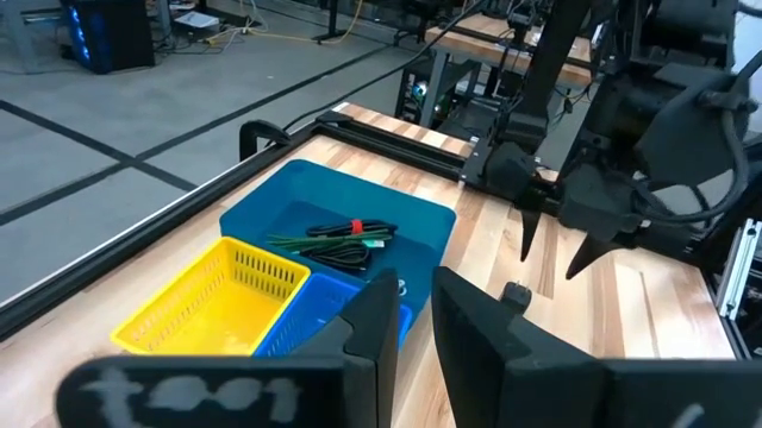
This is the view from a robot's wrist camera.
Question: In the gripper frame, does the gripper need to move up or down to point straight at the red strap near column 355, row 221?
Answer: Go down.

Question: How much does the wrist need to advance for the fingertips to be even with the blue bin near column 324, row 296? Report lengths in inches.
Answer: Approximately 10.4in.

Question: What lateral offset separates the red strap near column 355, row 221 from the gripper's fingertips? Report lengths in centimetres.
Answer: 5.1cm to the left.

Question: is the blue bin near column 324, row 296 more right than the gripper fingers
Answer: No.

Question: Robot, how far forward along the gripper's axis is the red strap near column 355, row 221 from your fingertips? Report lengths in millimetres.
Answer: It's 402mm.

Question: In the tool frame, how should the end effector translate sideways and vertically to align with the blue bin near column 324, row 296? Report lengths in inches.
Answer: The gripper should go 2.9in to the left and 6.5in down.

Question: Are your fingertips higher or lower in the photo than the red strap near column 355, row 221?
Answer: The fingertips are lower in the photo.

